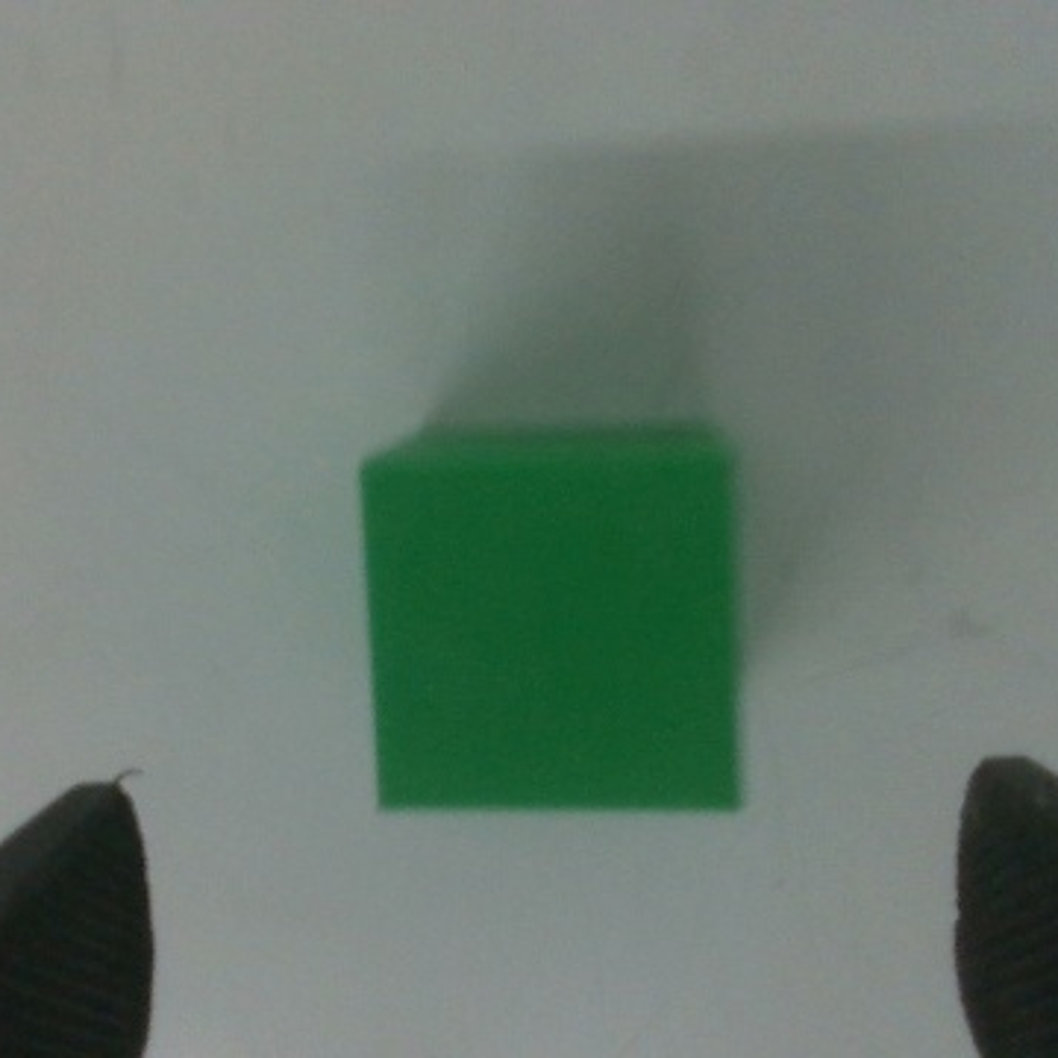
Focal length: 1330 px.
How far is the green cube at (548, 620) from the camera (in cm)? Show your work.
True span ≈ 5.1 cm
Edges: (371, 624), (732, 617)
Span in the image = √((732 − 371)² + (624 − 617)²) = 361 px
Depth = focal length × true span / span in the image = 1330 × 5.1 / 361 = 18.8 cm
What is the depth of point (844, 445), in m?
0.218
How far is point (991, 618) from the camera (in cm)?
22.0
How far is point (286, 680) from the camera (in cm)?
23.2
